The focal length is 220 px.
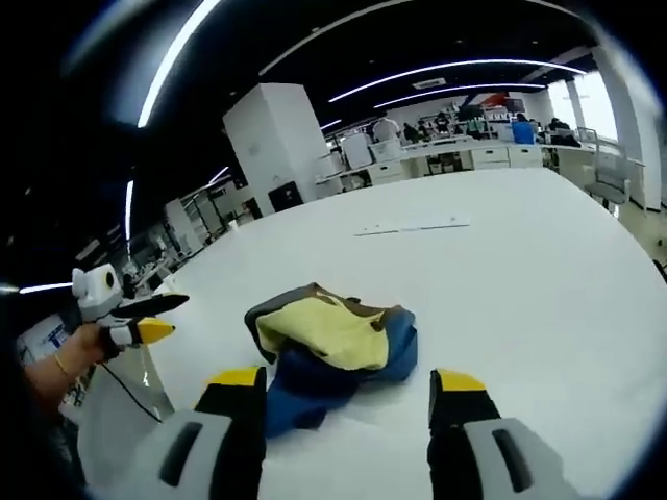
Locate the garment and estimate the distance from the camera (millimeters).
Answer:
[331, 349], 189 millimeters

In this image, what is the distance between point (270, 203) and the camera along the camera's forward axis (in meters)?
3.014

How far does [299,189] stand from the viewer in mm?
2673

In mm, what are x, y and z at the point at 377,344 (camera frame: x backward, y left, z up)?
(-228, -37, -84)

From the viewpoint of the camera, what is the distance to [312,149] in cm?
281.1

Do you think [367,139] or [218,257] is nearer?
[218,257]

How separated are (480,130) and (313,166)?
3919 mm

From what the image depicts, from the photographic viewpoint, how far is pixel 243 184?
128.25 inches

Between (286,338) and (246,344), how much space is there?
6.51 inches

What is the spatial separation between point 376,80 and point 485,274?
17.713 ft

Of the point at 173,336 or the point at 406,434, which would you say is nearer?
the point at 406,434

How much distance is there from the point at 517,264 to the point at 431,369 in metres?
0.219

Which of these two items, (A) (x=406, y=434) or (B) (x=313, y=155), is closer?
(A) (x=406, y=434)

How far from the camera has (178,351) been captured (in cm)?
39.5

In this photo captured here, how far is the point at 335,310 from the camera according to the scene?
0.782 feet

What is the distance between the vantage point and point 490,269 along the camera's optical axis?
28.2 cm

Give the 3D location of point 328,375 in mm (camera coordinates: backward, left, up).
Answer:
(-196, 14, -106)

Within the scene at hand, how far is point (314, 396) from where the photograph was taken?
0.200 metres
